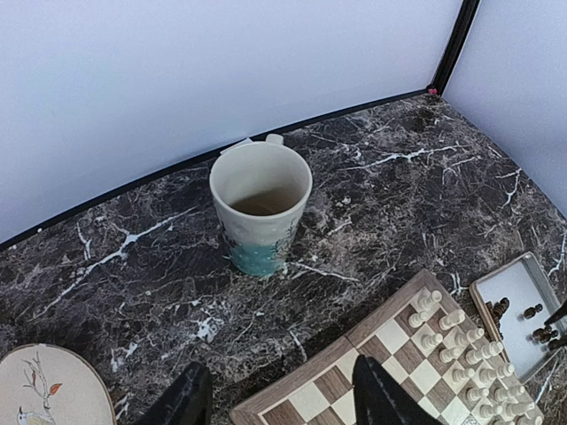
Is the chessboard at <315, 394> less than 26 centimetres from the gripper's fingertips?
Yes.
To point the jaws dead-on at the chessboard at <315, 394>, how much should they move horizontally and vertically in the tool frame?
3.6 centimetres right / 18.0 centimetres down.
